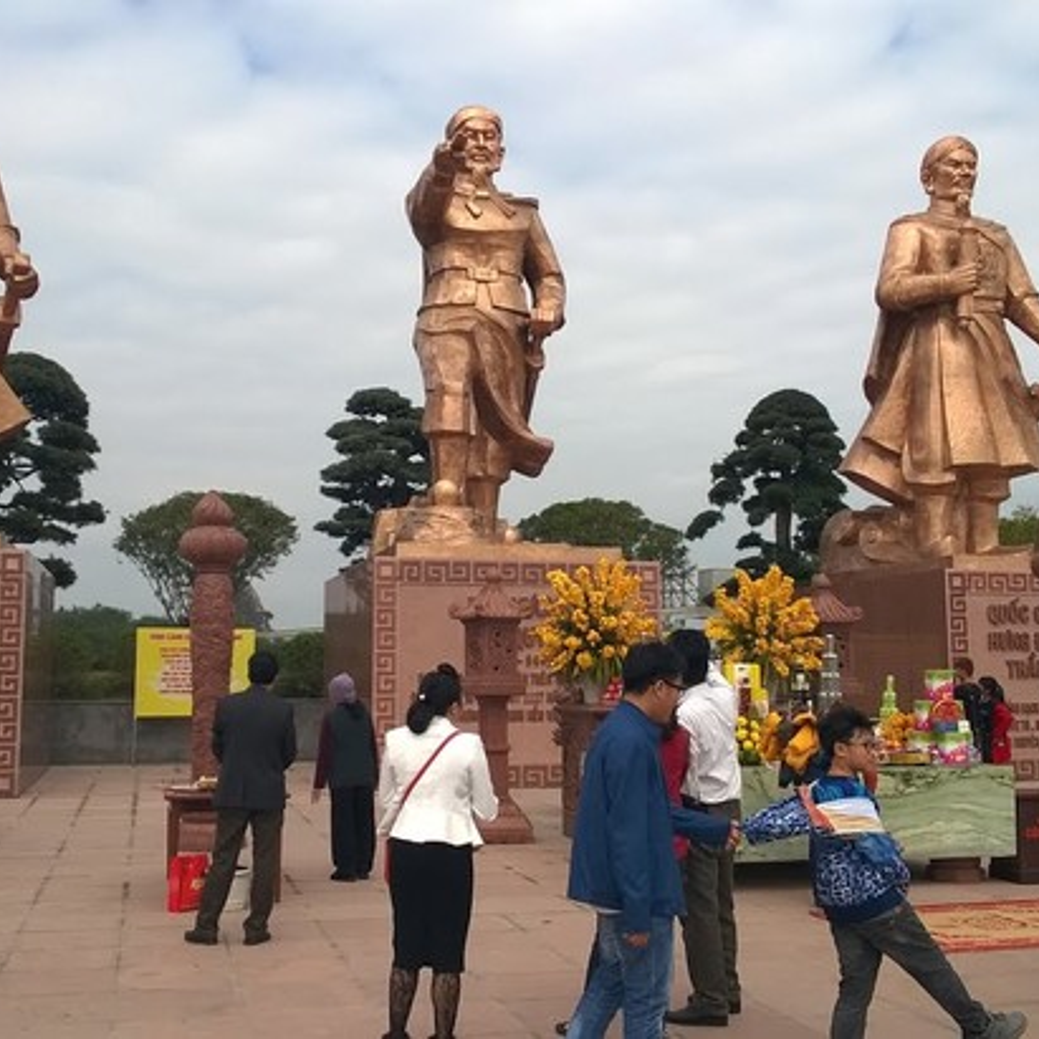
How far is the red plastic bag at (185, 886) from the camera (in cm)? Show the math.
Edge pixels: (190, 852), (183, 914)
Real span ≈ 31.3 cm
Span in the image = √((190 - 183)² + (914 - 852)²) = 62 px
Focal length ≈ 1440 px
Depth = focal length · real span / span in the image = 1440 · 31.3 / 62 = 727.0 cm
